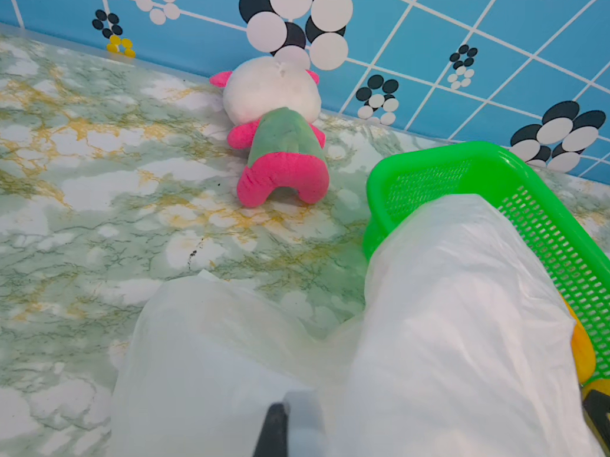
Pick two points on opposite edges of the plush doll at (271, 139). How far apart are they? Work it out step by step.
Actual span: about 15.8 cm
Endpoints: (261, 57), (277, 187)
Span in pixels = sqrt((277 - 261)^2 + (187 - 57)^2) = 131 px
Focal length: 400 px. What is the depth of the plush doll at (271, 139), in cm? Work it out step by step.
Depth = focal length * actual span / span in pixels = 400 * 15.8 / 131 = 48.2 cm
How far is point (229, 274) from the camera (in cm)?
40.4
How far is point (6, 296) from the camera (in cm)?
33.2
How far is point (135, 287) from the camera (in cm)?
36.9
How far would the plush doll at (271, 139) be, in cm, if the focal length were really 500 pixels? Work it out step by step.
Depth = focal length * actual span / span in pixels = 500 * 15.8 / 131 = 60.3 cm
